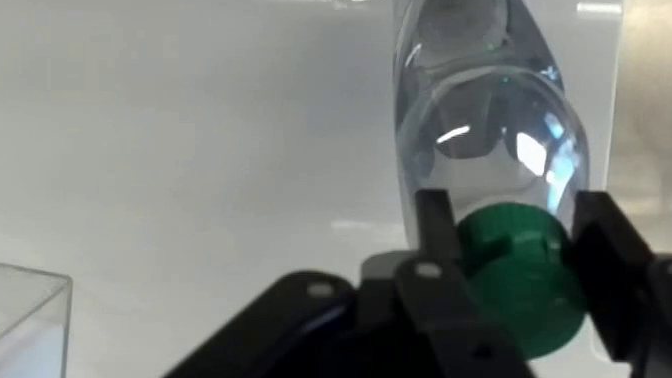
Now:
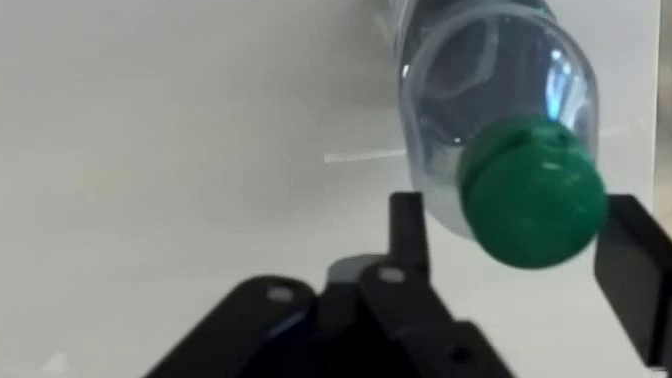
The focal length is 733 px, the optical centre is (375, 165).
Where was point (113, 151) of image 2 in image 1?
[112, 26]
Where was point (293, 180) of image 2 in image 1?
[271, 78]
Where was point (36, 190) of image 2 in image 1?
[35, 54]
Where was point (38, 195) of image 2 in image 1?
[36, 60]
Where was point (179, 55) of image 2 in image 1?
out of view
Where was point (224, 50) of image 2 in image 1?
out of view
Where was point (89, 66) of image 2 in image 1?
out of view
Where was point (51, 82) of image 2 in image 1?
out of view
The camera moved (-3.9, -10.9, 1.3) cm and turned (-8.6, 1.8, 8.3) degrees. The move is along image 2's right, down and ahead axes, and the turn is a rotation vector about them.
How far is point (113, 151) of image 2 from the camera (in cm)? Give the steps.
In image 1: (112, 26)
Lens distortion: small
Without the rotation = (112, 26) rotated by (8.6, -1.8, -8.3) degrees = (49, -50)
Disparity in y = -50 - 151 = -201 px
Pixels from centre = -50 - 165 = -215 px
Depth = (focal length * move down - pixels from centre * move ahead) / disparity = (733 * (-10.9) - (-215) * 1.3) / (-201) = (-7989.7 - (-279.5)) / (-201) = -7710.2 / (-201) = 38.4 cm
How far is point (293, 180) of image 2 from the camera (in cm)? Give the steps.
In image 1: (271, 78)
Lens distortion: small
Without the rotation = (271, 78) rotated by (8.6, -1.8, -8.3) degrees = (224, -18)
Disparity in y = -18 - 180 = -198 px
Pixels from centre = -18 - 165 = -183 px
Depth = (focal length * move down - pixels from centre * move ahead) / disparity = (733 * (-10.9) - (-183) * 1.3) / (-198) = (-7989.7 - (-237.9)) / (-198) = -7751.8 / (-198) = 39.2 cm
